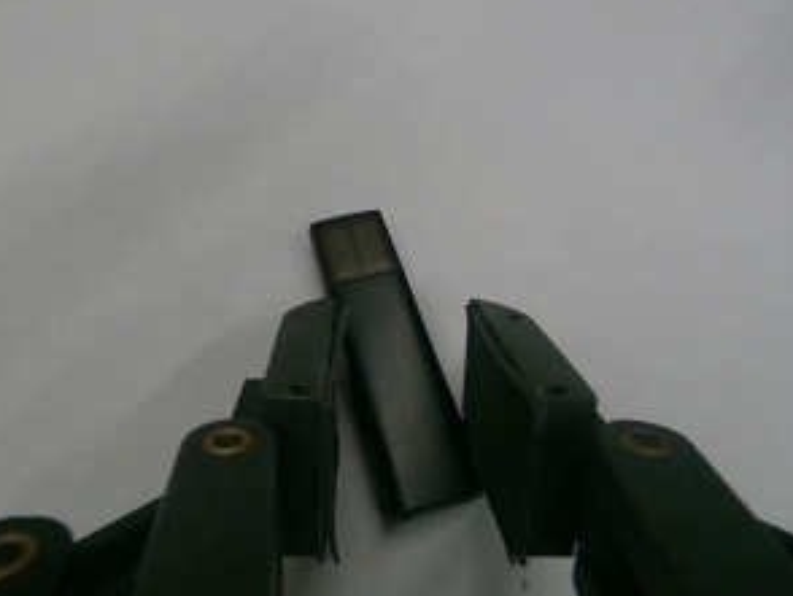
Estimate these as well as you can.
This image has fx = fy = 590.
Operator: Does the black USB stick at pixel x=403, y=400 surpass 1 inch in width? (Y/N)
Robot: N
